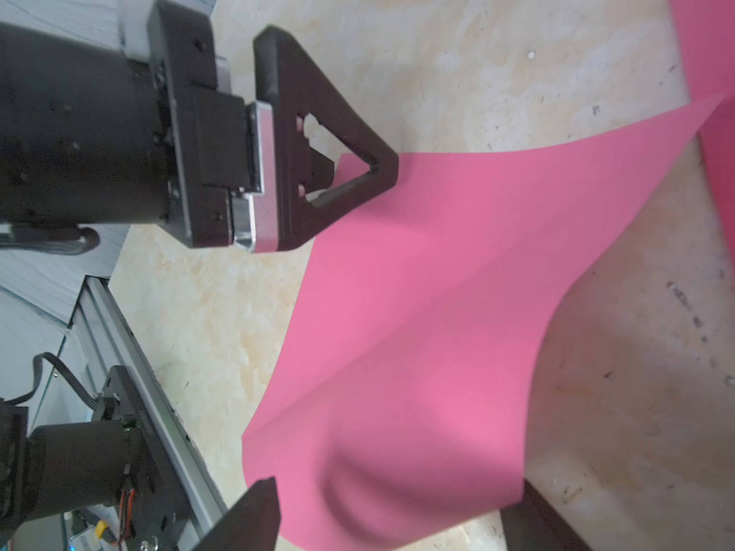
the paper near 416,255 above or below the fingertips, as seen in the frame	above
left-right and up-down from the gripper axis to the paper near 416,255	right 0.01m; up 0.03m
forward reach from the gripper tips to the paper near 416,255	0.10m
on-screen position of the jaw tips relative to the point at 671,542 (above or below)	above
